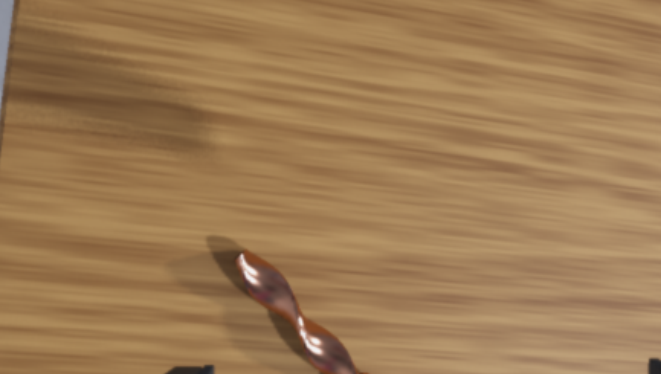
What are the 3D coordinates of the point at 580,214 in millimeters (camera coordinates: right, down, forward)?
(81, 9, 232)

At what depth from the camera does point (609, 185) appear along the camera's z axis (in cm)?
23.4

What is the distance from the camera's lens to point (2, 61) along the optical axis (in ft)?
2.81

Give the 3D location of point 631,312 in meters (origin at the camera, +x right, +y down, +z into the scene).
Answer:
(0.099, 0.041, 0.234)

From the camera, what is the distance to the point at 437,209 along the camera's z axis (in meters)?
0.22

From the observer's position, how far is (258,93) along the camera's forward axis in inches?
8.48

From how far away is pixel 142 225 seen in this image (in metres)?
0.21

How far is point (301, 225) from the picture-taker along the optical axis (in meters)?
0.22

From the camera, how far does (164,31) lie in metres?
0.21

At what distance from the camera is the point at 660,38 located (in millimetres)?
240

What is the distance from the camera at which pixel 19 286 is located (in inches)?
7.93
